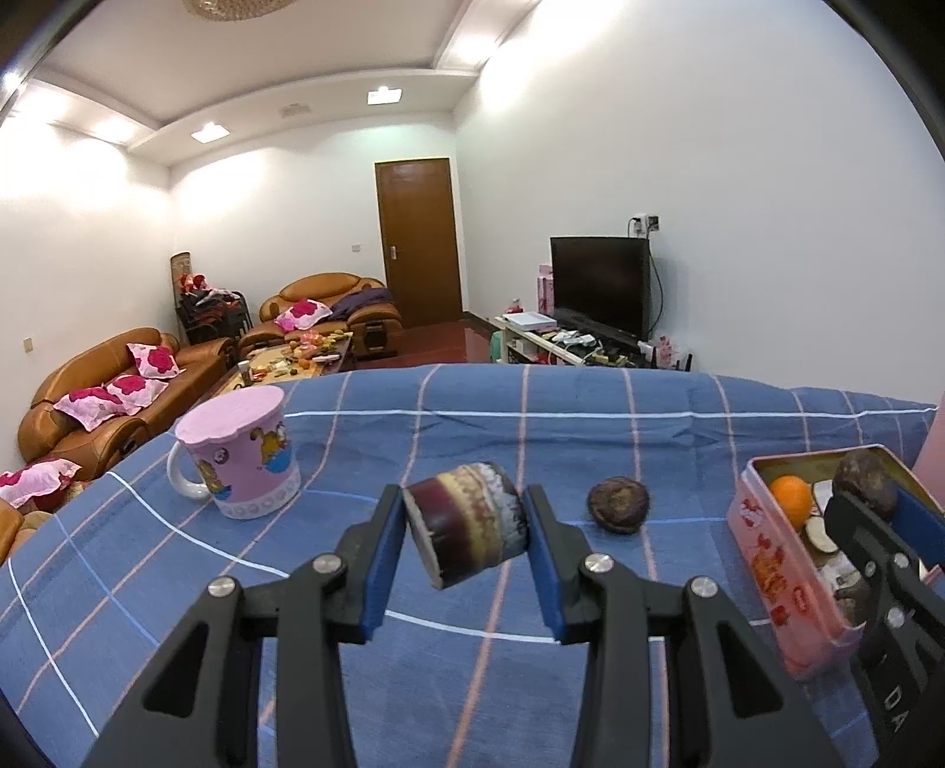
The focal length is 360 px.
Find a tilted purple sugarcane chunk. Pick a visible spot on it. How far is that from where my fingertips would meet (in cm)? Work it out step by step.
Where the fingertips would meet: pixel (461, 498), depth ≈ 13.1 cm
Tilted purple sugarcane chunk: pixel (466, 522), depth ≈ 9.4 cm
Forward = object depth - fingertip depth = 9.4 - 13.1 = -3.7 cm
Right of the fingertips ≈ 0.1 cm
Down from the fingertips ≈ -0.3 cm
Straight-line distance = sqrt(forward^2 + right^2 + down^2) = sqrt((-3.7)^2 + 0.1^2 + (-0.3)^2) = 3.7 cm
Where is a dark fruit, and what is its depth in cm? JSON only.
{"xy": [618, 504], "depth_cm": 21.1}
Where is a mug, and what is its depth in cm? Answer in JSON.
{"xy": [242, 461], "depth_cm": 23.0}
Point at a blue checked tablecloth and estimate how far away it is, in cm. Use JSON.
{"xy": [590, 426], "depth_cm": 27.2}
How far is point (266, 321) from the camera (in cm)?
334.1
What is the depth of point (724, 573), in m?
0.161
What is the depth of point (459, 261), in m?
4.182
